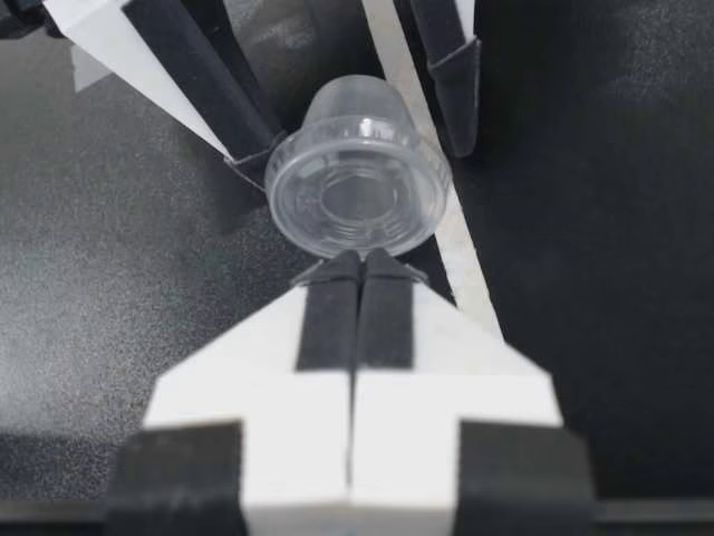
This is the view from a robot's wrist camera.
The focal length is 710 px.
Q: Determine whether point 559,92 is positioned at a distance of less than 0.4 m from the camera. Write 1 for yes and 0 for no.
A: 1
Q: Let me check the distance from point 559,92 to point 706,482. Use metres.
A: 0.102 m
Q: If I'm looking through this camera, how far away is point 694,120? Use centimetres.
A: 17.2 cm
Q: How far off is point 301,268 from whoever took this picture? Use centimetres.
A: 20.3 cm
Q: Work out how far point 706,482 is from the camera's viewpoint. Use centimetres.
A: 14.9 cm
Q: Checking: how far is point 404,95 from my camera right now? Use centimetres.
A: 20.6 cm
